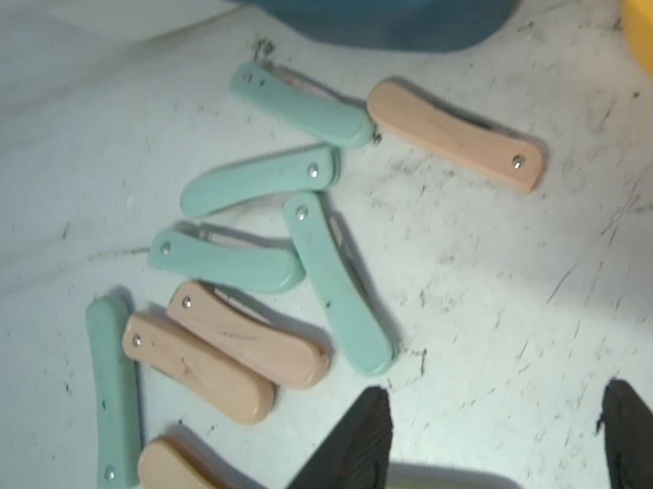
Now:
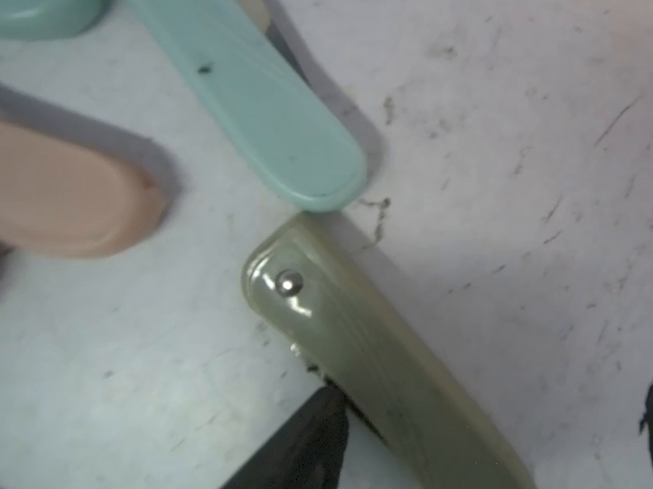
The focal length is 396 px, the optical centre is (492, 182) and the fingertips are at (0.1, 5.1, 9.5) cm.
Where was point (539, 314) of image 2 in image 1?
[520, 422]
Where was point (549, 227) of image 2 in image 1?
[521, 361]
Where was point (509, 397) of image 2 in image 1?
[506, 478]
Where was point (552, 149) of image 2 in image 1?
[518, 308]
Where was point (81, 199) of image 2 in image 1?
[299, 363]
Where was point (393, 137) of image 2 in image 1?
[425, 314]
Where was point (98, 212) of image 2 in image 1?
[304, 369]
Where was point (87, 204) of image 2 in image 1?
[300, 366]
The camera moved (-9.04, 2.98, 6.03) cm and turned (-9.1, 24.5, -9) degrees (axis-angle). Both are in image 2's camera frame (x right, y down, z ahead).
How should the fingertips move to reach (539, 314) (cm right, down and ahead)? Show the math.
Match in image 1: (520, 422)
Lens distortion: small
Without the rotation = (520, 422) rotated by (9.1, -24.5, 9) degrees = (315, 346)
Shift in x = 315 - 539 = -224 px
Pixels from centre = 315 - 492 = -177 px
Depth = (focal length × move right - pixels from centre × move ahead) / shift = (396 × (-9.04) - (-177) × 6.03) / (-224) = (-3579.84 - (-1067.31)) / (-224) = -2512.53 / (-224) = 11.2 cm
Right of the camera ≈ 1.3 cm
Down from the camera ≈ 3.5 cm
Offset = (right, down, depth) - fingertips = (1.3, 3.5, 11.2) - (0.1, 5.1, 9.5) = (1.2, -1.6, 1.7) cm
Is that point where the fingertips would close? no
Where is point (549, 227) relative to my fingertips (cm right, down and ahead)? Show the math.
Match in image 1: (521, 361)
Lens distortion: small
Without the rotation = (521, 361) rotated by (9.1, -24.5, 9) degrees = (324, 288)
Shift in x = 324 - 549 = -225 px
Pixels from centre = 324 - 492 = -168 px
Depth = (focal length × move right - pixels from centre × move ahead) / shift = (396 × (-9.04) - (-168) × 6.03) / (-225) = (-3579.84 - (-1013.04)) / (-225) = -2566.8 / (-225) = 11.4 cm
Right of the camera = (x - centre x) × depth / focal length = (549 - 492) × 11.4 / 396 = 1.6 cm
Down from the camera = (y - centre y) × depth / focal length = (227 - 182) × 11.4 / 396 = 1.3 cm
Offset = (right, down, depth) - fingertips = (1.6, 1.3, 11.4) - (0.1, 5.1, 9.5) = (1.5, -3.8, 1.9) cm
Is that point where the fingertips would close? no
